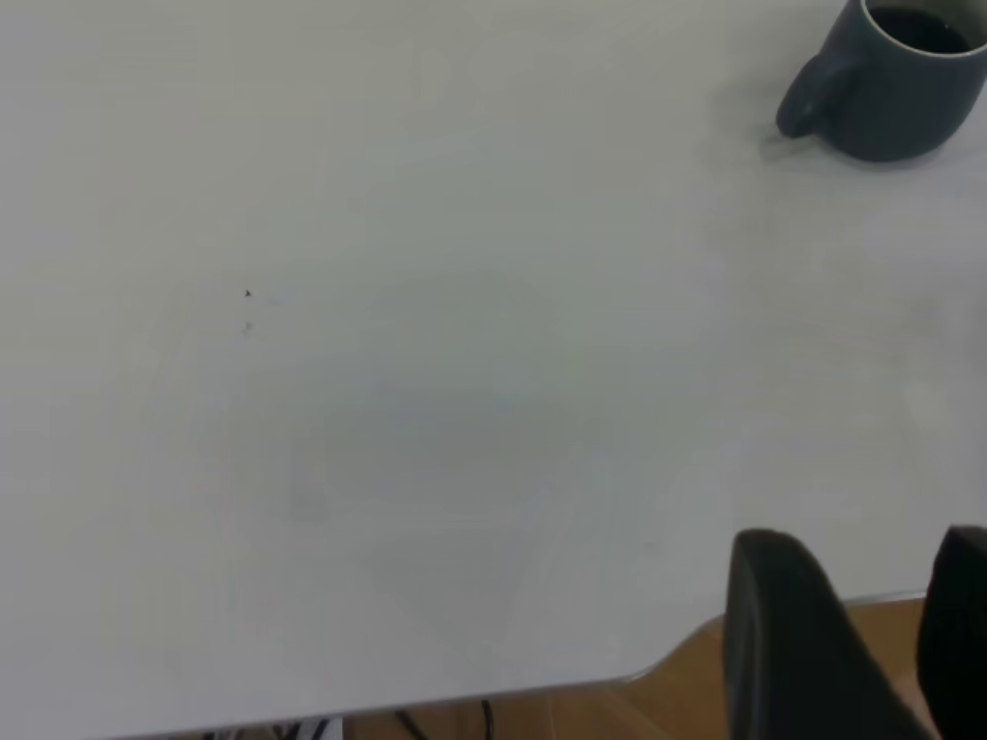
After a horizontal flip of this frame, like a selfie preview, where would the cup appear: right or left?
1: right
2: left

2

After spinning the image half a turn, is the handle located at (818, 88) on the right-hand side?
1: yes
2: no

2

